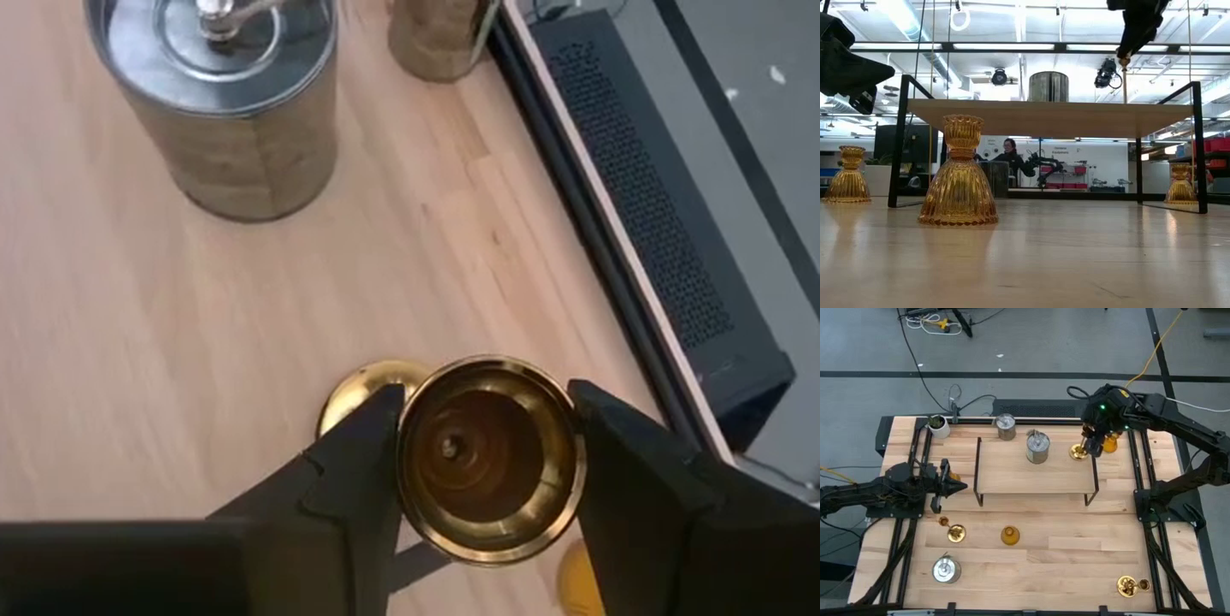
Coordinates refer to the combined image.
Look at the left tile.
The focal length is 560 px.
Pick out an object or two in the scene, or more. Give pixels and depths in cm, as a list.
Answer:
- brass holder [480,449]: 9.9 cm

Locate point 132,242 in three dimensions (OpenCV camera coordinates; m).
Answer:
(-0.121, -0.029, 0.247)

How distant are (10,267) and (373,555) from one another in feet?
0.775

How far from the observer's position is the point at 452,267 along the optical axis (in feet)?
1.365

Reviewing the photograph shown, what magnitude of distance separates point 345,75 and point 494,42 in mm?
125

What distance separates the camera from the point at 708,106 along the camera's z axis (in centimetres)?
149.7

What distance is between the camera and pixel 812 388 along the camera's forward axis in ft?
4.436

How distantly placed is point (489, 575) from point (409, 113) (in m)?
0.347

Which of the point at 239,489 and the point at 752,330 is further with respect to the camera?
the point at 752,330

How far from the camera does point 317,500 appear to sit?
2.41 inches

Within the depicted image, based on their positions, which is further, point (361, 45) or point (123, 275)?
point (361, 45)

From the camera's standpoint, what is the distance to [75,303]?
0.238 m

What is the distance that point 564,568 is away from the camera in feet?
1.234

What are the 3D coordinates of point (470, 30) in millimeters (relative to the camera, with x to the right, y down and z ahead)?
(45, -201, 399)

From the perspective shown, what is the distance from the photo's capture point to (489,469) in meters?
0.097

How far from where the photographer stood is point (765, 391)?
0.605 meters

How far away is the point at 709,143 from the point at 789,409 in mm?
732

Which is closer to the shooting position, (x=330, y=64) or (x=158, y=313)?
(x=330, y=64)
